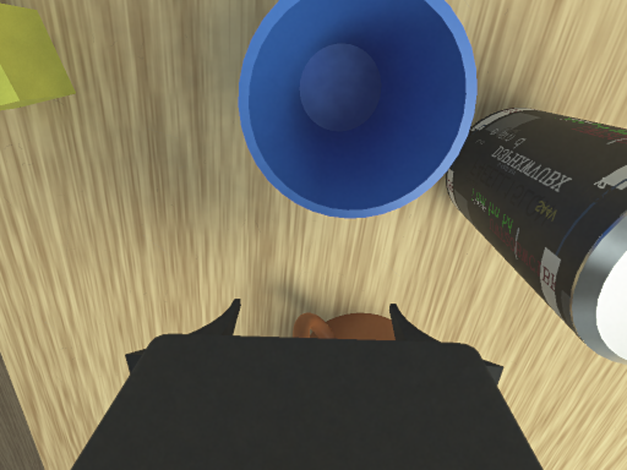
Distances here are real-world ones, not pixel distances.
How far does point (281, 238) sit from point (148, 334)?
0.131 metres

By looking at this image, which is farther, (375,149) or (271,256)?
(271,256)

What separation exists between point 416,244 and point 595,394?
0.687ft

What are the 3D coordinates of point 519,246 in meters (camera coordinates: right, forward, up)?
(0.074, 0.127, -0.004)

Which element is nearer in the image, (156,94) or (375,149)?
(375,149)

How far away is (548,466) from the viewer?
32.5cm

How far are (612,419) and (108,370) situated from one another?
0.417 m

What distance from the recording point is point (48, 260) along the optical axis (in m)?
0.236

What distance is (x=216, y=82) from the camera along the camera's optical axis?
0.612 ft

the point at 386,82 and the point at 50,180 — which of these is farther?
the point at 50,180

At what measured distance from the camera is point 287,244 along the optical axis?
0.748 ft

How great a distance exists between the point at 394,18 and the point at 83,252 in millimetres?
229

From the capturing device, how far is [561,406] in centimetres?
29.0

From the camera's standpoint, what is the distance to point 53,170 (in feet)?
0.686

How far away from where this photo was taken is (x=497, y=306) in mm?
247

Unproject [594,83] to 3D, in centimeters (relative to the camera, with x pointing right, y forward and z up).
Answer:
(14.6, 18.4, 7.9)

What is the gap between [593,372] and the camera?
273mm
